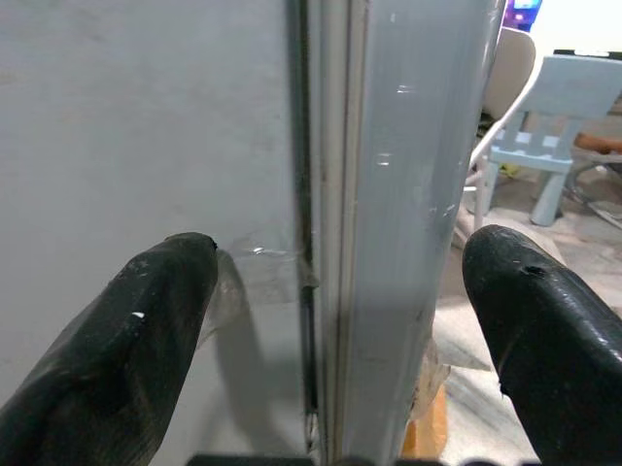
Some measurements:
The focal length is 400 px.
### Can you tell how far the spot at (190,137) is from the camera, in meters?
0.095 m

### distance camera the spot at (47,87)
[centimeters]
9.2 cm

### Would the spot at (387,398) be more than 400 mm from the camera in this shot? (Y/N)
N

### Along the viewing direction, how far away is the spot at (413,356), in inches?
5.5 in

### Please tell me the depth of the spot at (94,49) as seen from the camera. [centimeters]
8.6 cm

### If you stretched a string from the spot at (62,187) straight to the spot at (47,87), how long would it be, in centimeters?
2.7 cm

